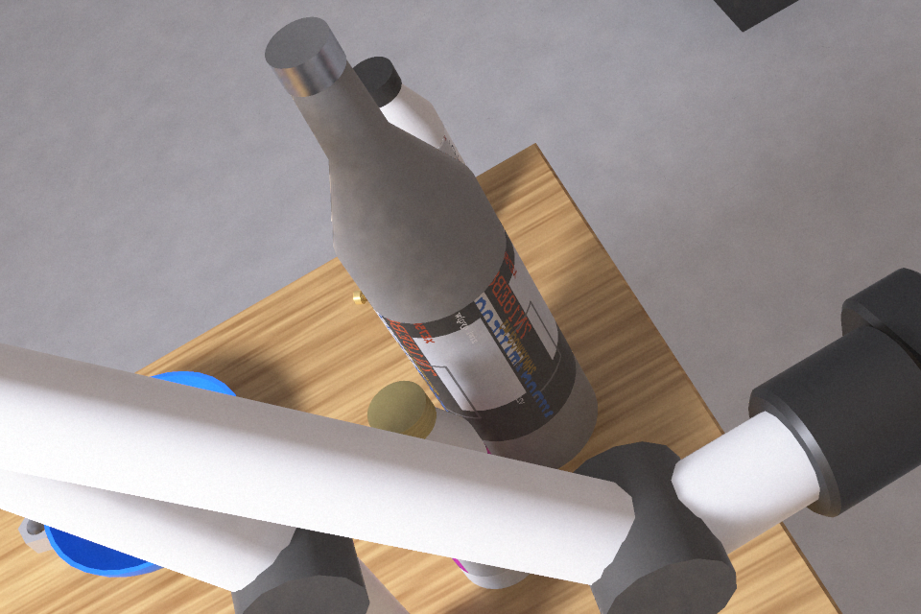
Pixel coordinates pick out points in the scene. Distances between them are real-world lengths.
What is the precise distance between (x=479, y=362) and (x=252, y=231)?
1565mm

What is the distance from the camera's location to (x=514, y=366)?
28.95 inches

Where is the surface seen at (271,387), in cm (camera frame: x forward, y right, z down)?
(92.1, -11.9, 5.1)

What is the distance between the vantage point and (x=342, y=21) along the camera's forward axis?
2.482m

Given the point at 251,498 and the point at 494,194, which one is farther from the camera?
the point at 494,194

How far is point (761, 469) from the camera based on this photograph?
0.576m

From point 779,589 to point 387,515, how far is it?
0.267 meters

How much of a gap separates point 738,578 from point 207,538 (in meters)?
0.288

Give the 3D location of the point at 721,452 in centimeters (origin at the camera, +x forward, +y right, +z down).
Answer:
(58.3, 10.5, 5.8)

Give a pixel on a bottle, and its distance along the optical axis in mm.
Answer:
(437, 264), 669 mm

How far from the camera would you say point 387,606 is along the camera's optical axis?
654 millimetres

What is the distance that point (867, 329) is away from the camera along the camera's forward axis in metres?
0.600

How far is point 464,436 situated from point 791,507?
0.177 m

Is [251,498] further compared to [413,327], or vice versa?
[413,327]

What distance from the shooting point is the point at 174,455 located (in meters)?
0.498

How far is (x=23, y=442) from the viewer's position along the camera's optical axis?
482 mm

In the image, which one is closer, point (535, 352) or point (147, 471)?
point (147, 471)

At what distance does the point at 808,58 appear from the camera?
2.026m
